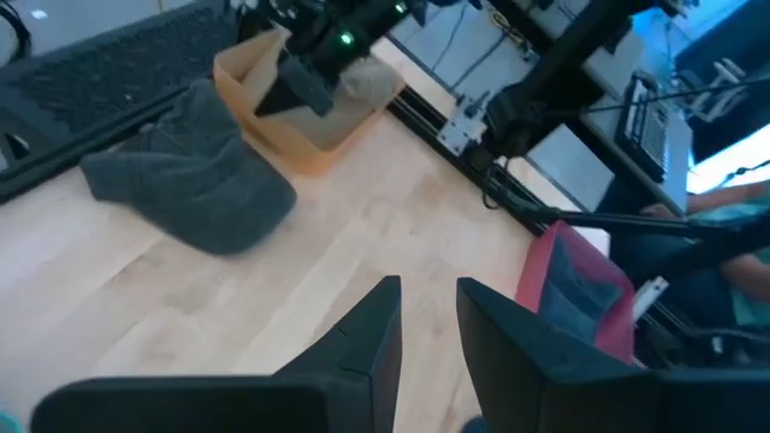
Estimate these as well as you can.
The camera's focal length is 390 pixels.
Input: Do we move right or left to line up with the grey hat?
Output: Left.
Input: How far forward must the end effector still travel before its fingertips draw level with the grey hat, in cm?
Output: 29.3 centimeters.
